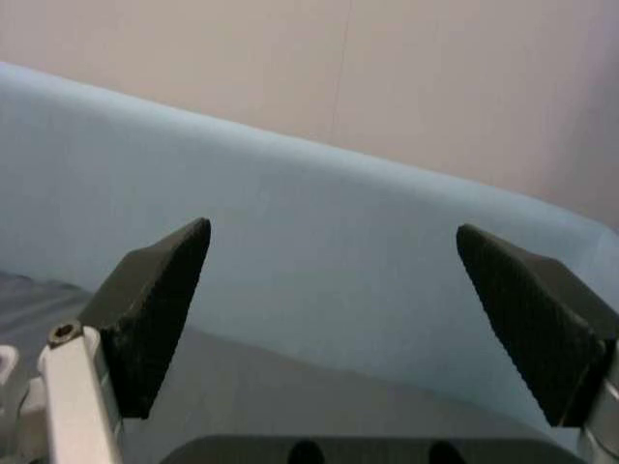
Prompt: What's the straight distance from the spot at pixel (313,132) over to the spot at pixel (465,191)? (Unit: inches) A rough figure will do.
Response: 10 inches

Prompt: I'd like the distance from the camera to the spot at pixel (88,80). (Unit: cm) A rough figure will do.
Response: 53 centimetres

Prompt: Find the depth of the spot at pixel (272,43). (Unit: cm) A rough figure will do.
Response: 50 centimetres

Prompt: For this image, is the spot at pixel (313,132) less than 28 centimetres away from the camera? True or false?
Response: false

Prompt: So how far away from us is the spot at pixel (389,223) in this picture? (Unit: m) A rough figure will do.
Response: 0.41 metres

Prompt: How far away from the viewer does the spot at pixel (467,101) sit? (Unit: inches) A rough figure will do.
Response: 20 inches

